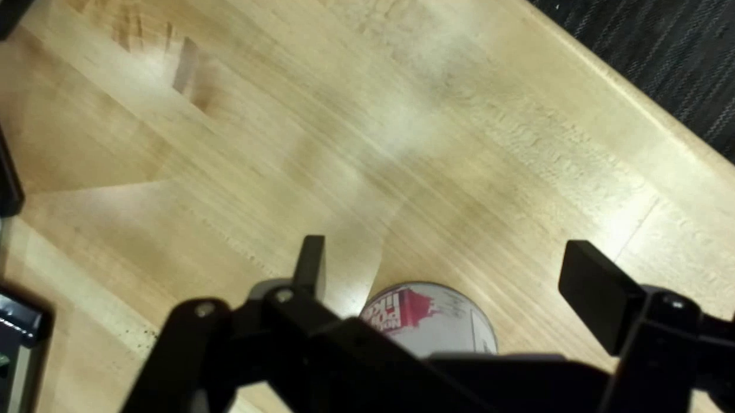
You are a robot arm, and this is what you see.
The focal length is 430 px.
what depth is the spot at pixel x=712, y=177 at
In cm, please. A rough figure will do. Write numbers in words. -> Eighteen centimetres.
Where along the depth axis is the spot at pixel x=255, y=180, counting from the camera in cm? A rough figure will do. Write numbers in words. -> Twenty-three centimetres.
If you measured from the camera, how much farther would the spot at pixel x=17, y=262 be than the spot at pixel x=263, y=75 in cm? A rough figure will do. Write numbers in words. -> Six centimetres.
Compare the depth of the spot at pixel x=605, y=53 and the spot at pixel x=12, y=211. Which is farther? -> The spot at pixel x=605, y=53.
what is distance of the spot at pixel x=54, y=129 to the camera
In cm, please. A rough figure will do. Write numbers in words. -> Twenty-five centimetres.
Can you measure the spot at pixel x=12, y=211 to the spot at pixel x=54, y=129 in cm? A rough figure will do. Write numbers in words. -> Six centimetres.
